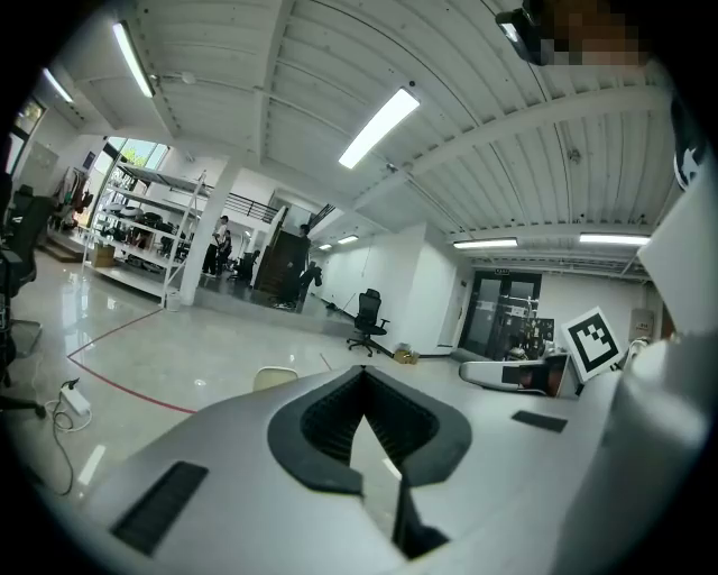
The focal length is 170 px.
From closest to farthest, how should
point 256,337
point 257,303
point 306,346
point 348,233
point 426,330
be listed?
point 256,337 → point 306,346 → point 257,303 → point 426,330 → point 348,233

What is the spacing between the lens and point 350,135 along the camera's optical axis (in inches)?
65.53

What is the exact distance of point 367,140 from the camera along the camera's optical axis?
4.454 feet

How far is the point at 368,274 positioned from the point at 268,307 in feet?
8.183

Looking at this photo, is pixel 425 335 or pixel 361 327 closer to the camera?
pixel 361 327

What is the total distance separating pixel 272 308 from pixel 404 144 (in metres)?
3.243

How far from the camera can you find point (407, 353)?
9.595 feet

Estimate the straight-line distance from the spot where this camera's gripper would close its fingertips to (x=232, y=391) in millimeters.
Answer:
1482

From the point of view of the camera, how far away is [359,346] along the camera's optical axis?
316.4 cm

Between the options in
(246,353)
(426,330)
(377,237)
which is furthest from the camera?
(377,237)

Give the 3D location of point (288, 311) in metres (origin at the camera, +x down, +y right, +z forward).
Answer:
(0.468, -1.326, 3.038)

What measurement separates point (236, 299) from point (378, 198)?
121.84 inches

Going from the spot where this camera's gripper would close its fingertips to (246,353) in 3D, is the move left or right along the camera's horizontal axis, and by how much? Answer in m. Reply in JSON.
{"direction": "left", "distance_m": 1.242}

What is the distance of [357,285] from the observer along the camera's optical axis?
183.25 inches

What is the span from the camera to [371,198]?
105.87 inches

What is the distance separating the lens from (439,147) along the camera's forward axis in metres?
1.480

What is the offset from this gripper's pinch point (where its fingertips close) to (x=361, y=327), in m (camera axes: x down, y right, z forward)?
(0.663, 0.038, 2.822)

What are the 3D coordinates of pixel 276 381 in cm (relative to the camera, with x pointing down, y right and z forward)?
(35.6, -31.1, 55.2)

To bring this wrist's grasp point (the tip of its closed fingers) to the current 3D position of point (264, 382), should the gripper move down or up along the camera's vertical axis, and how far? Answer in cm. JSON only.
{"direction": "down", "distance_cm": 30.0}

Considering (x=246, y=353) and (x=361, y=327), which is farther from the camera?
(x=361, y=327)

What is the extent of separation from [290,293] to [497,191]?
13.926 ft

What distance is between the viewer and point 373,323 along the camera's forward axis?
3.224m

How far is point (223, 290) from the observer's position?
2792 millimetres

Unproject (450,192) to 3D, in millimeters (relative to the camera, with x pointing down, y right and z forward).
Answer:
(-1425, 1377, 2178)

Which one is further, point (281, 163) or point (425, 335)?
point (425, 335)

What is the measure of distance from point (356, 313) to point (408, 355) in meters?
1.860

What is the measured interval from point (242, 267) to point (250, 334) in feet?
11.582
